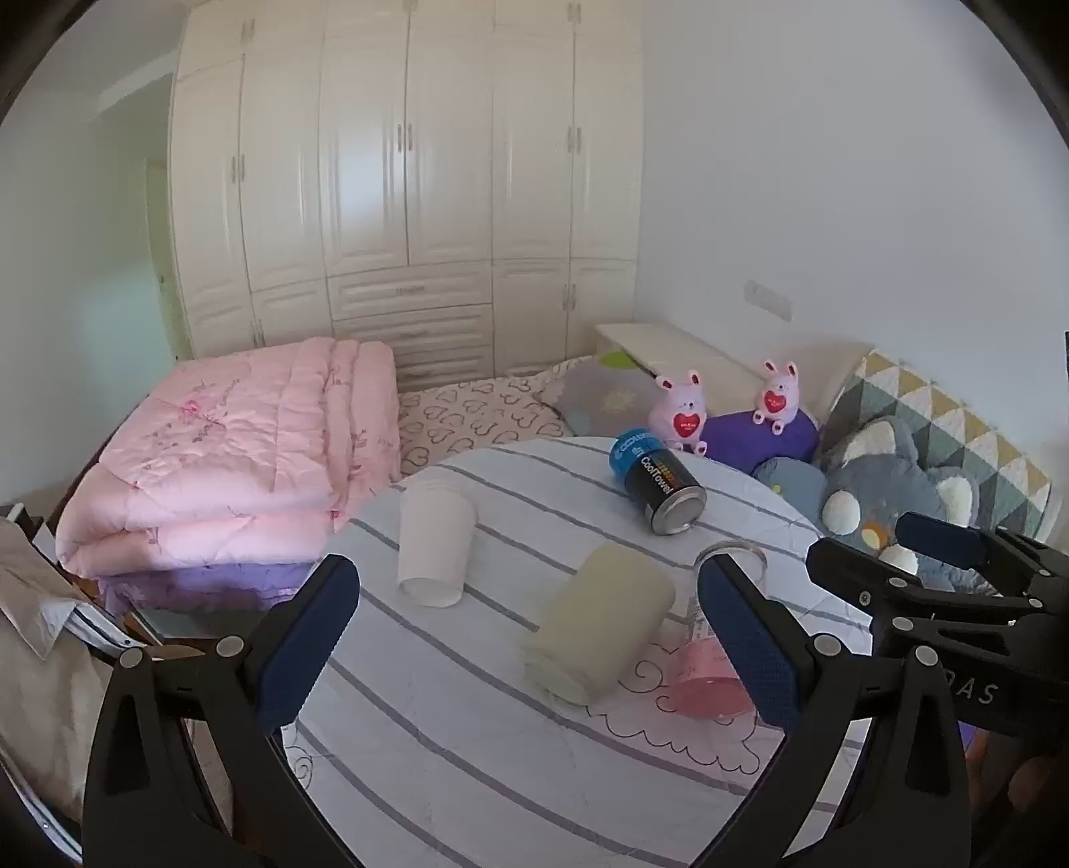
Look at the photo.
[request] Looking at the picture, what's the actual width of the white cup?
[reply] 2.3 in
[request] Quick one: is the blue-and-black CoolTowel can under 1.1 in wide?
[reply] no
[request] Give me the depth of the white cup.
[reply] 13.2 in
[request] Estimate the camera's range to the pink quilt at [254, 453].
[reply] 30.7 in
